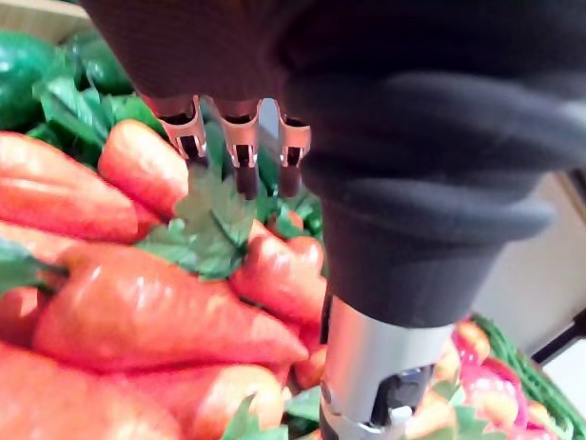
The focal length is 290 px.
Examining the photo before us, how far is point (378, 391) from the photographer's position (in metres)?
0.066

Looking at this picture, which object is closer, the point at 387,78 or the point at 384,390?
the point at 387,78

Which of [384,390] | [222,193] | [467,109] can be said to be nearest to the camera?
[467,109]

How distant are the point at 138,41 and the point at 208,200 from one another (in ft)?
0.186

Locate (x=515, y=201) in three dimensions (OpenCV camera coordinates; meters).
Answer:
(0.037, -0.003, 0.047)

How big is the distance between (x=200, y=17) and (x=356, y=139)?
0.119 ft

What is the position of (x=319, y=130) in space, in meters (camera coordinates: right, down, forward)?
(0.005, -0.016, 0.053)

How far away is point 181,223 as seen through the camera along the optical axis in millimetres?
108

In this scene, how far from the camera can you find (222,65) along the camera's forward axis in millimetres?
66

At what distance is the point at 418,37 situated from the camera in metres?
0.041

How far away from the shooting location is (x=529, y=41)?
0.125 ft

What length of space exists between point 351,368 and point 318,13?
0.069 metres

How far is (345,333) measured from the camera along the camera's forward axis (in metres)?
0.062

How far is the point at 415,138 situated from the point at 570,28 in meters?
0.024

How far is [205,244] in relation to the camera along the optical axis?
0.106 metres

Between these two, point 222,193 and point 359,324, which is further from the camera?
point 222,193

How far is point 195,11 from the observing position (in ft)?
0.176

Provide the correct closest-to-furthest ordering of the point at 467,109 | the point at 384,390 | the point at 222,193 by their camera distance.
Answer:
the point at 467,109 < the point at 384,390 < the point at 222,193

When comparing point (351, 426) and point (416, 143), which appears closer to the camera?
point (416, 143)

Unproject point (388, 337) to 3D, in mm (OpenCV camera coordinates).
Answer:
(19, 24, 57)

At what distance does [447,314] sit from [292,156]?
0.346 ft

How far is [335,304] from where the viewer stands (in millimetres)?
65
